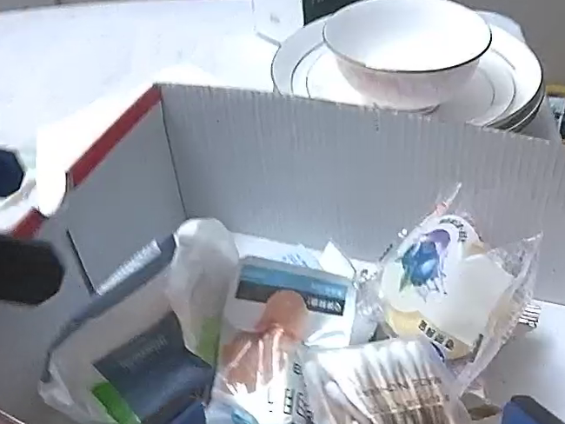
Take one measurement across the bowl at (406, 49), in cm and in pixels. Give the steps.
Real span ≈ 10.5 cm
Edge pixels: (332, 52), (485, 52)
Span in pixels = 485 − 332 = 153 px
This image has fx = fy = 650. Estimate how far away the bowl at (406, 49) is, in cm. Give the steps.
Distance = focal length × real span ÷ span in pixels = 650 × 10.5 ÷ 153 = 44.6 cm
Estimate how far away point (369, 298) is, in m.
0.314
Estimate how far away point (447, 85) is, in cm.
40.7
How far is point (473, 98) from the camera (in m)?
0.439
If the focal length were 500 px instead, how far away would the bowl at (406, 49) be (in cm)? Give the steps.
Distance = focal length × real span ÷ span in pixels = 500 × 10.5 ÷ 153 = 34.3 cm
